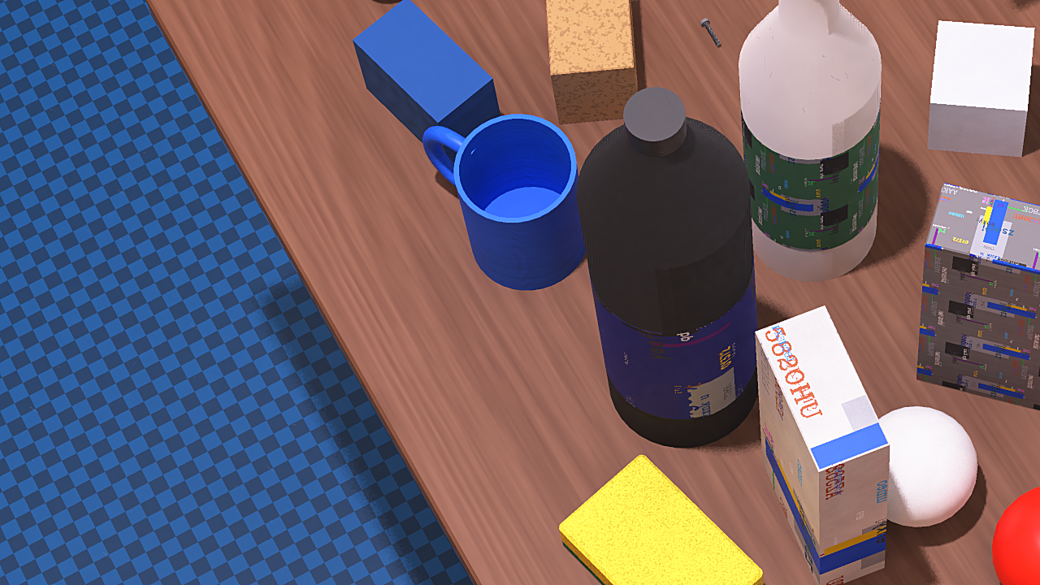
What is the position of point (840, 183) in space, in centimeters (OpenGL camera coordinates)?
(17.6, 6.0, -156.4)

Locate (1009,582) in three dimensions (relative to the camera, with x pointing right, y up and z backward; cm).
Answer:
(26.4, -15.6, -153.1)

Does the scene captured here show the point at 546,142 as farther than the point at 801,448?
Yes

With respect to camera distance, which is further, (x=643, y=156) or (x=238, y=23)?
(x=238, y=23)

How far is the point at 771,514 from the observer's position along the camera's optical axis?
63.25 inches

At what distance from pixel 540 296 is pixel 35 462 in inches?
33.42

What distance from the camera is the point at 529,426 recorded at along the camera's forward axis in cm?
164.5

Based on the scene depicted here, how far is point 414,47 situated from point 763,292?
254 millimetres

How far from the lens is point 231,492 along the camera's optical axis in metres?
2.37

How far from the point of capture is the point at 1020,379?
159.0 cm

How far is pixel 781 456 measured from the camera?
1.53 meters

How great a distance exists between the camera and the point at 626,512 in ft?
5.21

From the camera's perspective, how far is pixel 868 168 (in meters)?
1.58

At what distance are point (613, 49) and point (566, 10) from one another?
0.04m

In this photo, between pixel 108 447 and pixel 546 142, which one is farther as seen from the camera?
pixel 108 447

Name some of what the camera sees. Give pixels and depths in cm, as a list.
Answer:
- bolt [709, 30]: 174.5 cm
- ball [927, 465]: 154.2 cm

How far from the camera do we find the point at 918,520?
5.110ft

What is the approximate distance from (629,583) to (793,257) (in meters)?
0.22
